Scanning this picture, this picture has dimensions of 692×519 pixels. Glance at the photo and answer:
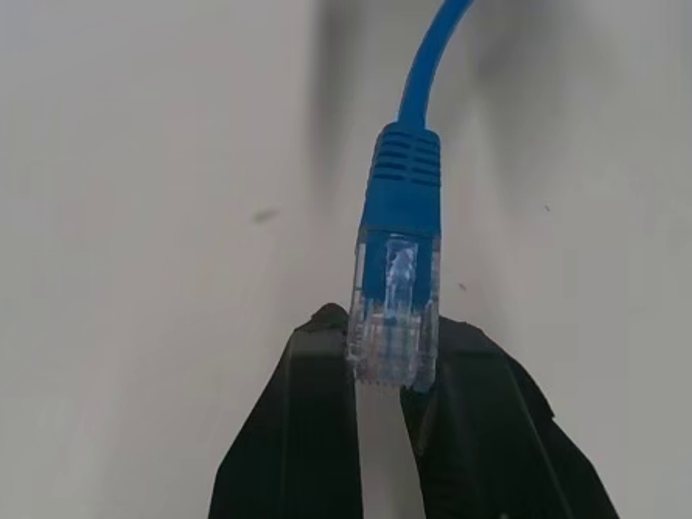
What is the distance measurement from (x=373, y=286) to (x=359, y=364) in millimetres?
10

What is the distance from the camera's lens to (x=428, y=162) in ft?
0.29

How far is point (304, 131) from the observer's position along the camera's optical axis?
17.9 cm

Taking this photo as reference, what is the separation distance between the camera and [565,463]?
2.60 inches

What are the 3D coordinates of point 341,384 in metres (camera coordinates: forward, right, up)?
(0.074, -0.001, -0.015)

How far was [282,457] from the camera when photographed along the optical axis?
0.211ft

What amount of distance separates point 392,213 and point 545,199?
0.264ft

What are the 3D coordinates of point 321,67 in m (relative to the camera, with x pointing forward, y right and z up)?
(0.192, -0.008, 0.060)

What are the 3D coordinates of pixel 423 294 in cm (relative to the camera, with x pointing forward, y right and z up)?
(8.0, 1.0, -0.5)

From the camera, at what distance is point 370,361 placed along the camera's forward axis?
0.08 m

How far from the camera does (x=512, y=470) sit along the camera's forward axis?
0.06 m

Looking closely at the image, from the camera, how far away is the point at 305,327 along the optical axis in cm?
9.2

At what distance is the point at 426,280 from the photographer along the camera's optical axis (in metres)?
0.08

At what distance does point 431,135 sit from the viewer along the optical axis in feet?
0.31
